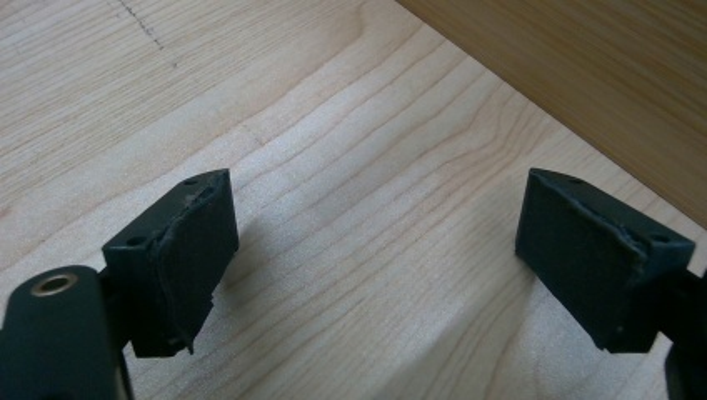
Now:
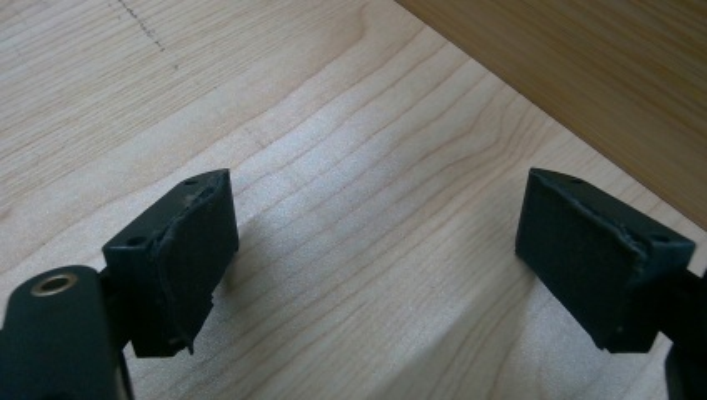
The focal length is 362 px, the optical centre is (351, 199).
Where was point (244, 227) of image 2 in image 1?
[243, 224]
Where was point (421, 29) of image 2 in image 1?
[419, 27]
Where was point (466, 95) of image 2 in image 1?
[464, 93]
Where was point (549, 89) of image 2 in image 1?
[546, 86]
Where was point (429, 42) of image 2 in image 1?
[427, 40]
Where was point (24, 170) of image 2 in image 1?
[23, 168]
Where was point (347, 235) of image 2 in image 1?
[346, 232]
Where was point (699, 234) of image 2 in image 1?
[696, 229]
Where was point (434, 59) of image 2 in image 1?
[432, 56]
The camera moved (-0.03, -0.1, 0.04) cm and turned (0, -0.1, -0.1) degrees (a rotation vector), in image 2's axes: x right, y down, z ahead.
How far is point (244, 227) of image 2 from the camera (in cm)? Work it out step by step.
Match in image 1: (243, 224)
Lens distortion: small
Without the rotation = (243, 224) rotated by (0, 0.1, 0.1) degrees = (244, 224)
Disparity in y = 224 − 227 = -3 px, too small to triangulate
Depth ≈ 10.1 cm
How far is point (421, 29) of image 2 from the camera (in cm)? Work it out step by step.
Match in image 1: (419, 27)
Lens distortion: small
Without the rotation = (419, 27) rotated by (0, 0.1, 0.1) degrees = (420, 27)
Disparity in y = 27 − 29 = -2 px, too small to triangulate
Depth ≈ 13.5 cm
